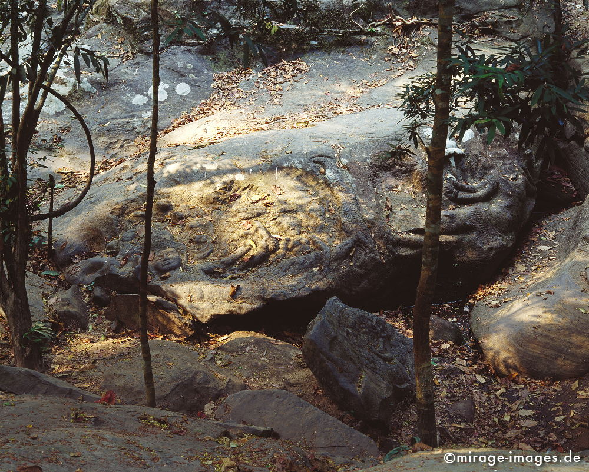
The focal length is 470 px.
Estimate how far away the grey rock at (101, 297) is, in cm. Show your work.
Opposite edges: (100, 286), (100, 306)
Real size ~ 21.3 cm
Apparent size = 306 - 286 = 20 px
Distance = focal length * real size / apparent size = 470 * 21.3 / 20 = 500.6 cm
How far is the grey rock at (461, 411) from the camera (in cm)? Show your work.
Opposite edges: (448, 410), (475, 410)
Real size ~ 24.4 cm
Apparent size = 475 - 448 = 27 px
Distance = focal length * real size / apparent size = 470 * 24.4 / 27 = 424.7 cm
